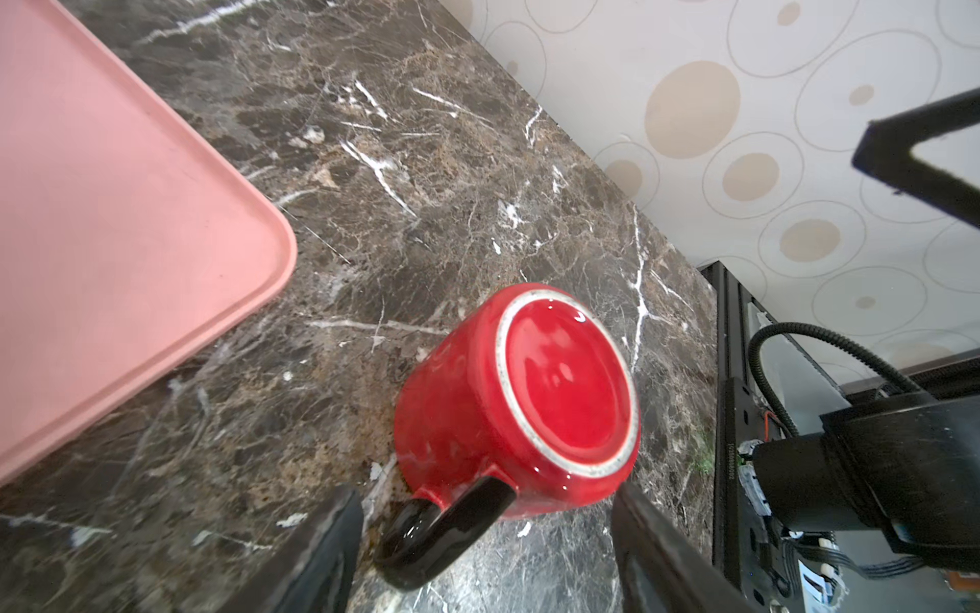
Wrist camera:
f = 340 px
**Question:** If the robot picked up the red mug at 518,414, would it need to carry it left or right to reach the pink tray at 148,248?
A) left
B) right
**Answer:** A)

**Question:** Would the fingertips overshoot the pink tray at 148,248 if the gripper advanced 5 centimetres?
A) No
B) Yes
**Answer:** A)

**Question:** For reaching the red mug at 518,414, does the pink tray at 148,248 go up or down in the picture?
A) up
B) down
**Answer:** B)

